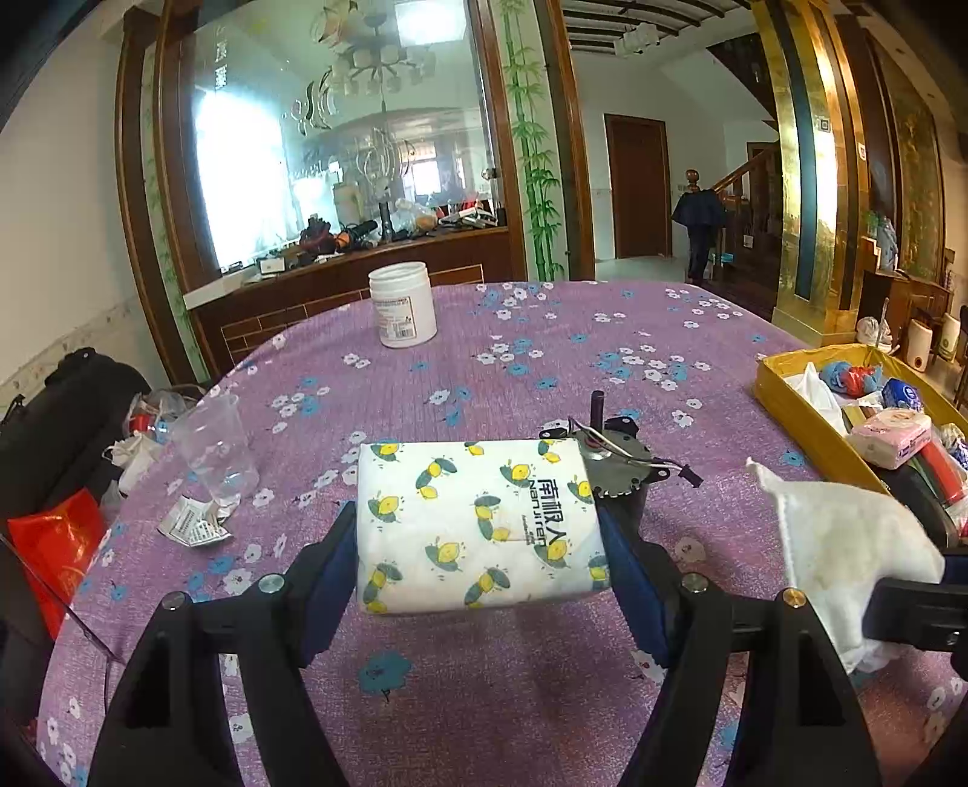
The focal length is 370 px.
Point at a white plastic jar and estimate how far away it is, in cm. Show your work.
Pixel: (403, 306)
Opposite edges: (375, 311), (433, 299)
Size in the image = sqrt((433 - 375)^2 + (311 - 299)^2) = 59 px
Actual size ≈ 8.3 cm
Depth = focal length * actual size / size in the image = 370 * 8.3 / 59 = 52.1 cm
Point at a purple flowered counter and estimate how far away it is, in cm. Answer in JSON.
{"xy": [545, 364], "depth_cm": 41.9}
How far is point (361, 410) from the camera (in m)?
0.379
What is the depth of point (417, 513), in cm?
10.1
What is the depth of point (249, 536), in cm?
23.5
